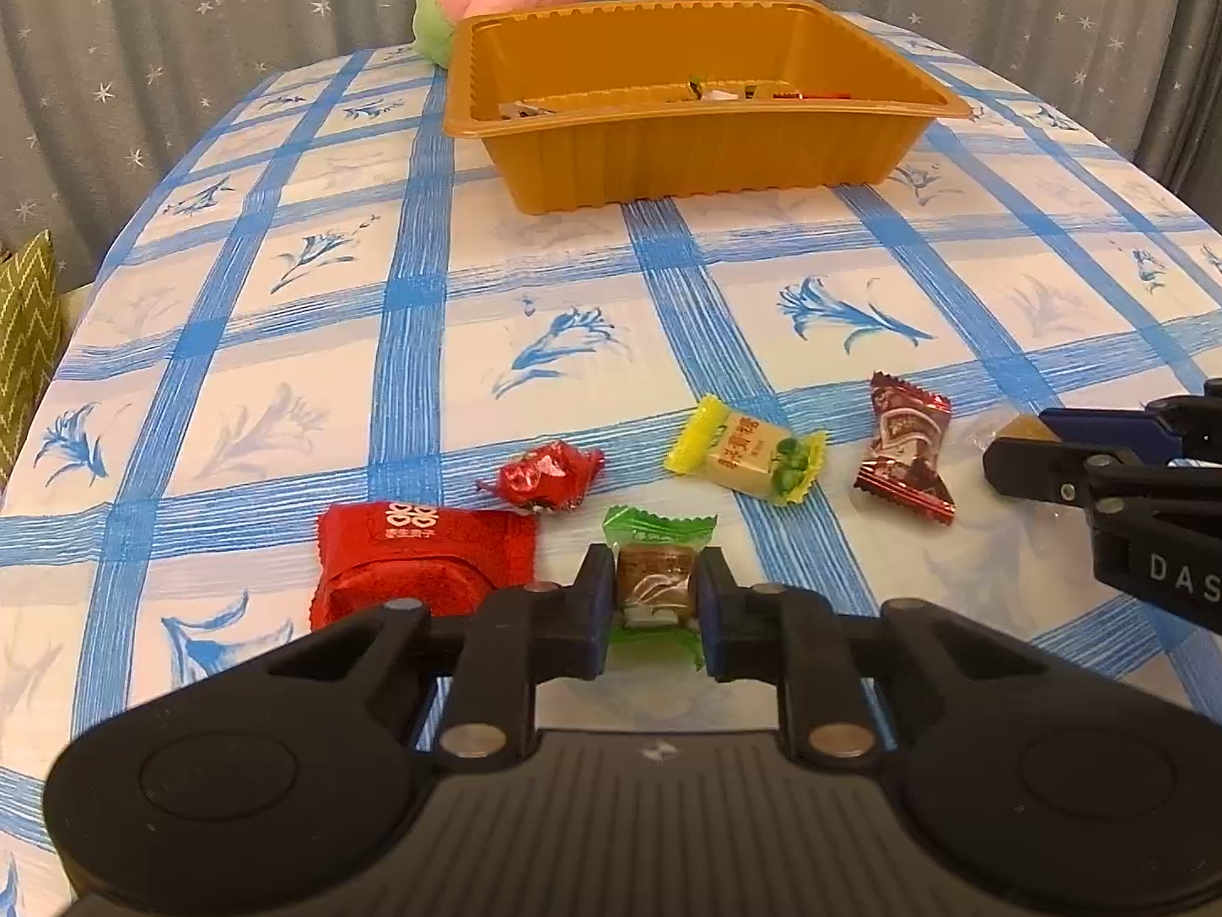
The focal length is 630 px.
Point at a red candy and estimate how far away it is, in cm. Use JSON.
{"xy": [555, 472], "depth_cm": 17.4}
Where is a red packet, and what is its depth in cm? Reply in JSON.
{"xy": [381, 552], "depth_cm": 14.5}
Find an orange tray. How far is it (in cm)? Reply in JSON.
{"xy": [630, 134], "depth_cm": 26.5}
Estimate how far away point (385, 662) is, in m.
0.073
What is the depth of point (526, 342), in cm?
23.7
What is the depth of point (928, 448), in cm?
18.3
